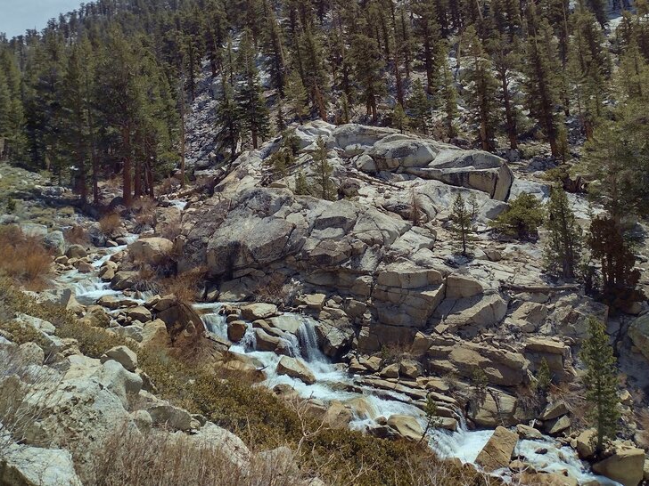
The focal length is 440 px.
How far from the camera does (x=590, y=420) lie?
38.6 ft

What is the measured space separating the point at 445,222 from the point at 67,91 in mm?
27120

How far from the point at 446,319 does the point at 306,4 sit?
178 ft

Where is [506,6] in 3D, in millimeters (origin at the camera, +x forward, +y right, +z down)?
(56010, 22944, -29826)

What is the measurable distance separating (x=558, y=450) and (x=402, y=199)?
1304 cm

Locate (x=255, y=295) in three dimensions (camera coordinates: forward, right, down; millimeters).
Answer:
(17868, -2827, 2166)

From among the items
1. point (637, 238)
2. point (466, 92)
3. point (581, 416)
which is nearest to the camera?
point (581, 416)

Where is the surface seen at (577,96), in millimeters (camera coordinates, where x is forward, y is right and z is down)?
(37075, 20972, -12181)

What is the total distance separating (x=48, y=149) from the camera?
38.7 metres

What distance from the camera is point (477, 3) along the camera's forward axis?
5525 centimetres

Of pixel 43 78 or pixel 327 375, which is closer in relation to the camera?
pixel 327 375

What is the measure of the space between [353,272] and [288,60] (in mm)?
39601

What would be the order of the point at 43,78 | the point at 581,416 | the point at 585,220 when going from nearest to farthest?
1. the point at 581,416
2. the point at 585,220
3. the point at 43,78

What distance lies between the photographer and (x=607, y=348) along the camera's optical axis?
1123 centimetres

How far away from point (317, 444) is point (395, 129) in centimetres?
2573

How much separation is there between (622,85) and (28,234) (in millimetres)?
38935

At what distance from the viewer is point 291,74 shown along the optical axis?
138ft

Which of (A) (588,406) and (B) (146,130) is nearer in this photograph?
(A) (588,406)

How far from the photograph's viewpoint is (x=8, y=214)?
23.0 metres

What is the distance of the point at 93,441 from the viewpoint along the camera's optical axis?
4654mm

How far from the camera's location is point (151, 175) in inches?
1334

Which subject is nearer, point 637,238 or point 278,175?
point 637,238

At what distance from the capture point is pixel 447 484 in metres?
6.63
